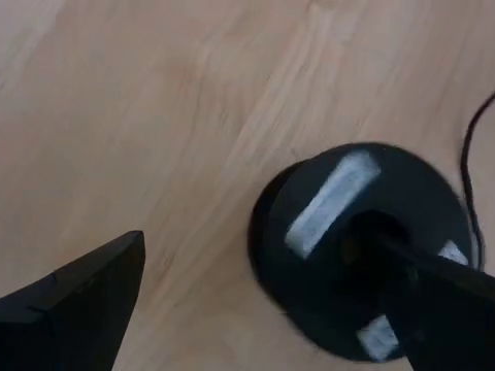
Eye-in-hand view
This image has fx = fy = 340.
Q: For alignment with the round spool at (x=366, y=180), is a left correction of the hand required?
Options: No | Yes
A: No
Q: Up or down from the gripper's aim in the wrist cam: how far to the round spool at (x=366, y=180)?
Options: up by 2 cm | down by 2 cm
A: up by 2 cm
